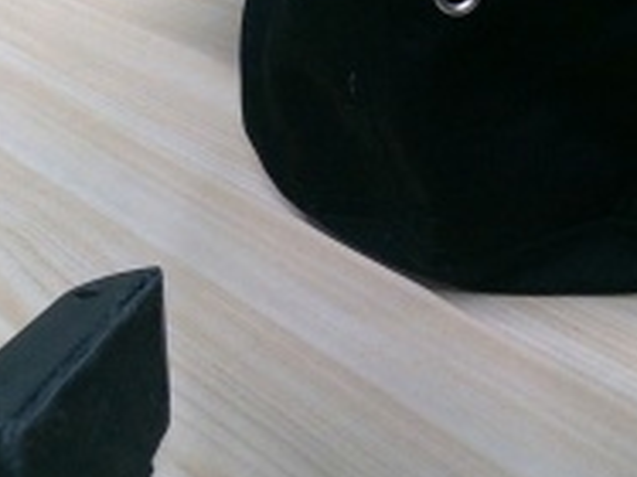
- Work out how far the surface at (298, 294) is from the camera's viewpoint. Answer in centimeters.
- I'd estimate 18.4 cm.
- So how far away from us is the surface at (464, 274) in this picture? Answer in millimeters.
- Close to 177 mm.
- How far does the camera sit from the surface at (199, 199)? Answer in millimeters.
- I'd say 217 mm.
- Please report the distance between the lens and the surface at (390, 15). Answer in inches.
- Roughly 5.8 in.
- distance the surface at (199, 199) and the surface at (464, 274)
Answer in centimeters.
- Straight line: 8.2 cm.
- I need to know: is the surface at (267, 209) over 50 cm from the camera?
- no
